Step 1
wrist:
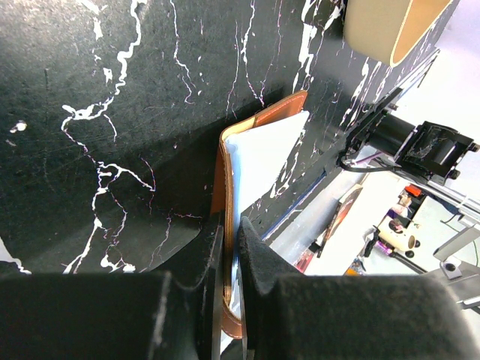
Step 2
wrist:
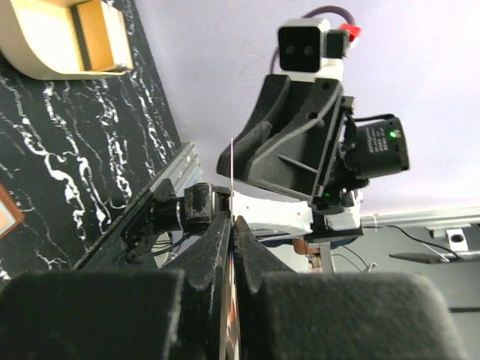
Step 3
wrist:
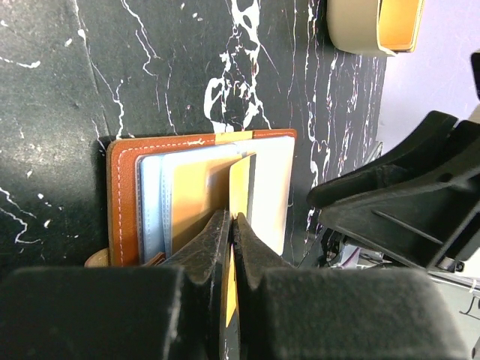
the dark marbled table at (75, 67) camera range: 3 inches
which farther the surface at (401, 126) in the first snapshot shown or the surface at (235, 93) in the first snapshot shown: The surface at (401, 126) in the first snapshot shown
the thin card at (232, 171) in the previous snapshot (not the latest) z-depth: 7 inches
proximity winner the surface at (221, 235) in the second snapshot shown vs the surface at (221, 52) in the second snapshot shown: The surface at (221, 235) in the second snapshot shown
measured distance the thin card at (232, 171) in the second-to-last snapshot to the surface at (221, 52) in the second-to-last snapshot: 22 inches
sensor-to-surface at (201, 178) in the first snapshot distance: 7 inches
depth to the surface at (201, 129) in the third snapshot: 6 inches
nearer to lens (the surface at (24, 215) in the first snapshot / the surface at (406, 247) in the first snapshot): The surface at (24, 215) in the first snapshot
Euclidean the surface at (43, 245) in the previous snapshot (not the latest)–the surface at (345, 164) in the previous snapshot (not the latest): 13 inches
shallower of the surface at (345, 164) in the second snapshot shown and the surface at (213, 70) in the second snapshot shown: The surface at (345, 164) in the second snapshot shown
